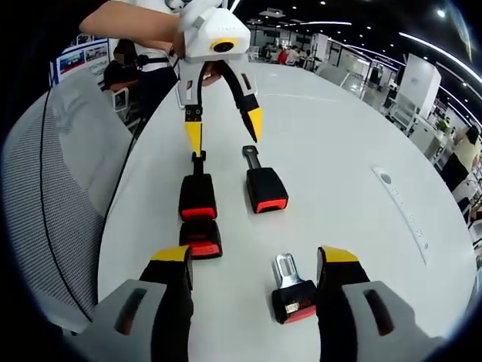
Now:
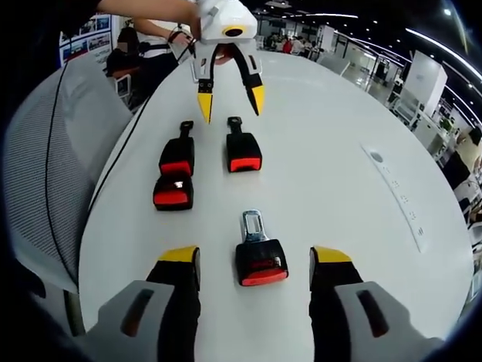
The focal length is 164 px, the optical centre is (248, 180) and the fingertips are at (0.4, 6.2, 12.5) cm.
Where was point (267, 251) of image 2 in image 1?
[303, 292]
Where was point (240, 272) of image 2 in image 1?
[277, 312]
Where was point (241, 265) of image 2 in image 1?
[277, 306]
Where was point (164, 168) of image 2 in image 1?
[186, 214]
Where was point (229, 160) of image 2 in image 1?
[254, 202]
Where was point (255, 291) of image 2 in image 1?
[291, 327]
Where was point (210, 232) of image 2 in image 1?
[244, 279]
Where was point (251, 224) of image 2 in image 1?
[283, 268]
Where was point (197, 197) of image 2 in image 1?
[224, 243]
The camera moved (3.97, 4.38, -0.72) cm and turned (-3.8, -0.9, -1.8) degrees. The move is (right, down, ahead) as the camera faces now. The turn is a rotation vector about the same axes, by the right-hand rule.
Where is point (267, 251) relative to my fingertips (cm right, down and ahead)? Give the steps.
In image 1: (303, 292)
Lens distortion: too large to triangulate
Estimated depth ~ 15.3 cm
Right of the camera ~ 2.0 cm
Down from the camera ~ 7.1 cm
Offset = (right, down, depth) - fingertips = (2.0, 7.1, 15.3) - (0.4, 6.2, 12.5) = (1.6, 0.9, 2.8) cm
Between the fingers? no
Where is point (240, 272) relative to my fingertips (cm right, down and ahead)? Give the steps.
In image 1: (277, 312)
Lens distortion: too large to triangulate
Estimated depth ~ 14.3 cm
Right of the camera ~ -0.8 cm
Down from the camera ~ 9.0 cm
Offset = (right, down, depth) - fingertips = (-0.8, 9.0, 14.3) - (0.4, 6.2, 12.5) = (-1.2, 2.8, 1.8) cm
Between the fingers? no
